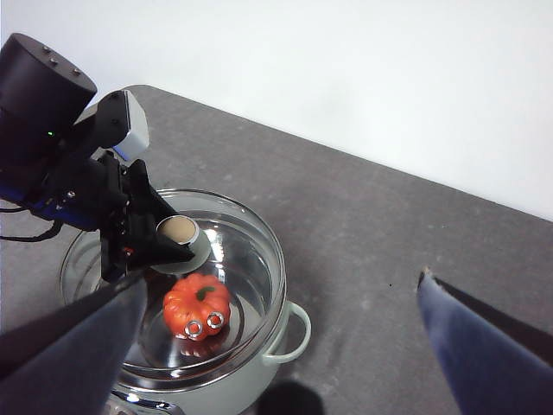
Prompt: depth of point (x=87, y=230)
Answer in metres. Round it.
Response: 0.36 m

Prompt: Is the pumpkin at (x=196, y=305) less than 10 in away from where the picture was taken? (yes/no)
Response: No

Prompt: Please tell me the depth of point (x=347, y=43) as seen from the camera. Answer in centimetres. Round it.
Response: 70 cm

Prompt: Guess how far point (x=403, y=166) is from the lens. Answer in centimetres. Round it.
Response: 81 cm

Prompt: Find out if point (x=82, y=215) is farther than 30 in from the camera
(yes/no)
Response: No

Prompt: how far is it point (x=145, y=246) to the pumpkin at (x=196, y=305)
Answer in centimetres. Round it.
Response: 11 cm

